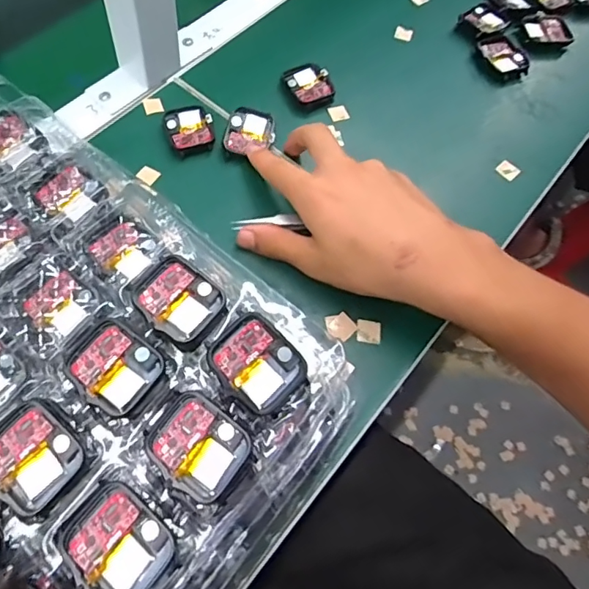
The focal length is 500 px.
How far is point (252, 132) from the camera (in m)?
0.399
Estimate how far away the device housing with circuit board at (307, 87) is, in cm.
43.8
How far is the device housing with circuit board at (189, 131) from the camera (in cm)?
40.9
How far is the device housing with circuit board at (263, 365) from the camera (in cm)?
24.7
